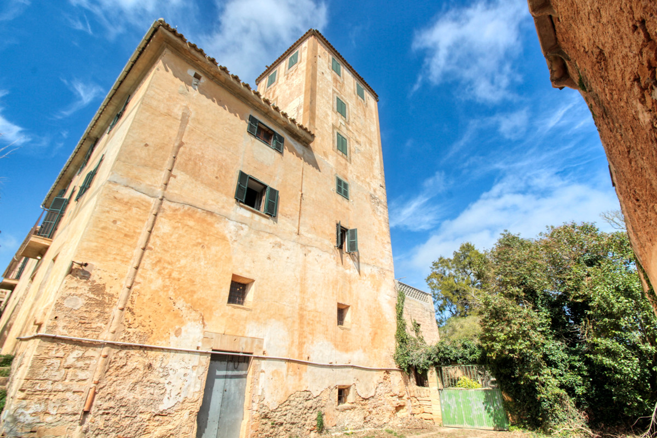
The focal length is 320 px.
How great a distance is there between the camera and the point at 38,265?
10.9 meters

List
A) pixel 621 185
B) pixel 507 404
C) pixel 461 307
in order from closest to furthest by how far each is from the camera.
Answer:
pixel 621 185 < pixel 507 404 < pixel 461 307

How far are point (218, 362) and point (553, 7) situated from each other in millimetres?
9254

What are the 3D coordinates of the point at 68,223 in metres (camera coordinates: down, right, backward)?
(0.12, -7.67, -9.30)

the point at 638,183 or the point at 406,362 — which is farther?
the point at 406,362

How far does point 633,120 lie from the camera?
2.09 metres

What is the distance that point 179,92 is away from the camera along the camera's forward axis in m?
9.73

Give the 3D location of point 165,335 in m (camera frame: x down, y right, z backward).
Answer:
(2.72, -3.81, -7.37)

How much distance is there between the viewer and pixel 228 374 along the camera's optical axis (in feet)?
27.0

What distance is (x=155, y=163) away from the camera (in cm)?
849

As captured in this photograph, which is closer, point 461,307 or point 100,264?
point 100,264

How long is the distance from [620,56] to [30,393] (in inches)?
360

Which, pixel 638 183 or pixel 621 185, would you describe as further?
pixel 621 185

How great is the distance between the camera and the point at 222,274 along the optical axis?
880 centimetres

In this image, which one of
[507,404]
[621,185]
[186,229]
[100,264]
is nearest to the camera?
[621,185]

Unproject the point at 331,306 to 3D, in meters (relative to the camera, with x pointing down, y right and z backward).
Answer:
(3.21, 0.11, -11.56)

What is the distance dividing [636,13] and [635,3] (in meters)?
0.06

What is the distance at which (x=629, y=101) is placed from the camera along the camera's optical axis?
6.85 ft

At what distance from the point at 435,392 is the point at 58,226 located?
1541 centimetres

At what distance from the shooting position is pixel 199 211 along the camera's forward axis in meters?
8.90

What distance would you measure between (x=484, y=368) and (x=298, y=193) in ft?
33.1

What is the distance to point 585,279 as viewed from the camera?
39.0 ft

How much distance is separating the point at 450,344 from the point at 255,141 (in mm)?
11143
